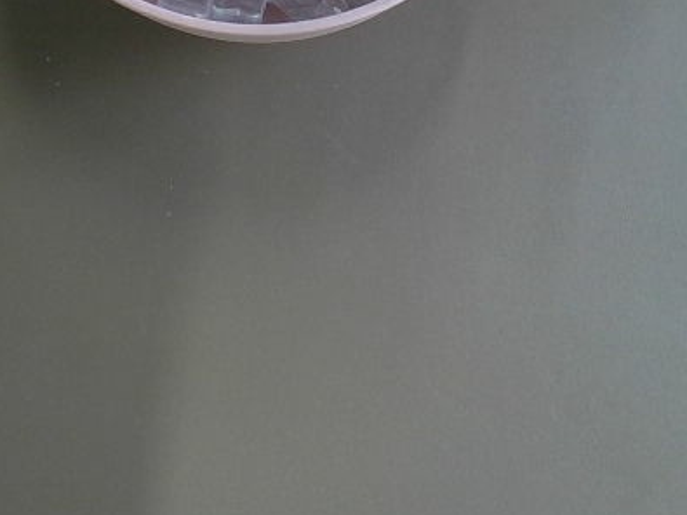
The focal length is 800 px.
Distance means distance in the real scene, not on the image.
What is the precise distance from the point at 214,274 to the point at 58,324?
7.3cm

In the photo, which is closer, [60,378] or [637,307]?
[60,378]

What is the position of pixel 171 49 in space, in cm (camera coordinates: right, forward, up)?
(-7.6, 35.1, 9.2)

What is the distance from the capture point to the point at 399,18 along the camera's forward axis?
1.182ft

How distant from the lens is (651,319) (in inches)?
14.56

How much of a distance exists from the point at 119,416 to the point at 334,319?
0.10 meters

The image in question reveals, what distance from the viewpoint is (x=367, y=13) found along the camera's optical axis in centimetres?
26.4

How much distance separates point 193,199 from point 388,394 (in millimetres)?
122

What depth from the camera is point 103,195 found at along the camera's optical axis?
34.7 centimetres

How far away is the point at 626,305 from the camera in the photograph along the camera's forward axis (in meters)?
0.37

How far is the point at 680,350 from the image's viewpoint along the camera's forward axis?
0.37 meters

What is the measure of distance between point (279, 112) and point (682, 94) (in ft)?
0.59

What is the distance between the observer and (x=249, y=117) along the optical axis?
35.4 centimetres

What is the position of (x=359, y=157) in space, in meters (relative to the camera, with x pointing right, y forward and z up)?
(0.007, 0.358, 0.044)

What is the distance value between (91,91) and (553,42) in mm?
205

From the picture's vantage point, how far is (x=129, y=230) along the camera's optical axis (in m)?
0.35

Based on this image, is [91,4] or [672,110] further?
[672,110]

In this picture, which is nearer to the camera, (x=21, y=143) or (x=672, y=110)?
(x=21, y=143)

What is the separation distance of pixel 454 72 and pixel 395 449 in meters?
0.17

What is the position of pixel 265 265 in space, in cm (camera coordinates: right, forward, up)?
(-3.5, 35.4, -0.3)

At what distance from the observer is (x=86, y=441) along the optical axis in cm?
34.6
